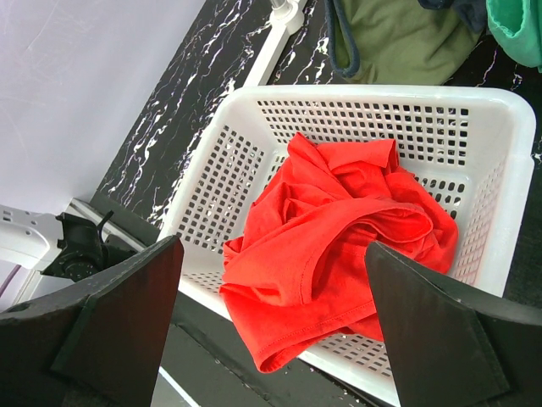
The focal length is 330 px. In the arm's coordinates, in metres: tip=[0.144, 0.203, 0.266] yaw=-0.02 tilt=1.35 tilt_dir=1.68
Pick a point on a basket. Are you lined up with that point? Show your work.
Basket: at (380, 95)
Going straight down, the gripper lands at: (394, 314)
Error right in the image ≈ 0.039 m (as if seen from straight overhead; perspective puts the point's pixel left of the landing spot)
Error up in the image ≈ 0.195 m
Image right, in the arm's axes = (cos(yaw), sin(yaw)) = (cos(-0.02), sin(-0.02)) = (1.000, -0.020)
Image up, in the arm's axes = (-sin(yaw), cos(yaw)) = (0.020, 1.000)
Move = error right × image right + error up × image up = 0.039 × (1.000, -0.020) + 0.195 × (0.020, 1.000) = (0.043, 0.194) m
New position = tip + move = (0.144, 0.203) + (0.043, 0.194) = (0.187, 0.397) m
Length of the move = √(0.043² + 0.194²) = 0.199 m
Lined up (within 0.02 m)? 0.199 ≥ 0.02, so no
